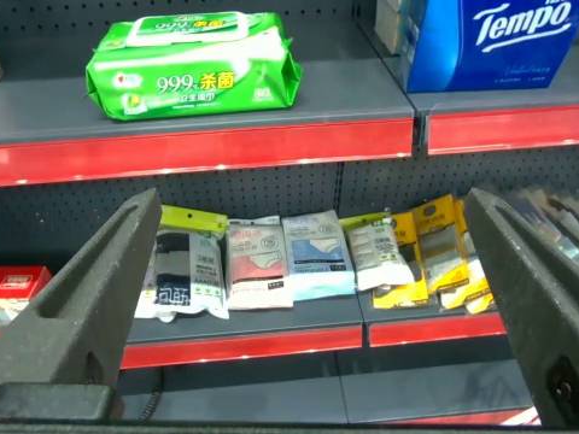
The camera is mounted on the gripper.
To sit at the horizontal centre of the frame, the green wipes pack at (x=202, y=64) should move right.
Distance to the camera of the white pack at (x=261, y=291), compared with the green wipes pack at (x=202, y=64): farther.
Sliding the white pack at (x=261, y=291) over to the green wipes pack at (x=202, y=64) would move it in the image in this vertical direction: up.
